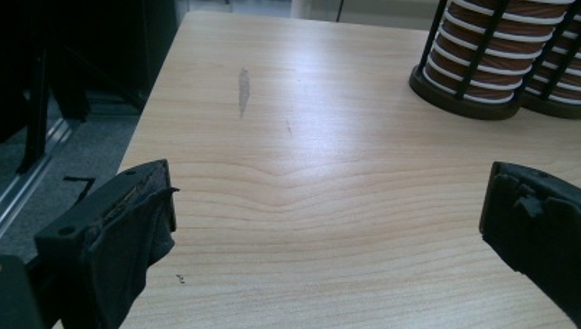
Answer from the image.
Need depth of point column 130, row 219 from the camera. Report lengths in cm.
That's 6.7 centimeters.
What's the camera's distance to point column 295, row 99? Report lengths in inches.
Somewhere near 10.7 inches.
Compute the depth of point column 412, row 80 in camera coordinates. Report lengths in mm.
The camera is 316 millimeters from point column 412, row 80.
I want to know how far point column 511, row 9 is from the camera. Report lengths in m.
Around 0.231 meters.
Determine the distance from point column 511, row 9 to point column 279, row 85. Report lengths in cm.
~19.2 centimeters
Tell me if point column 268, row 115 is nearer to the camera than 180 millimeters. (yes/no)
no
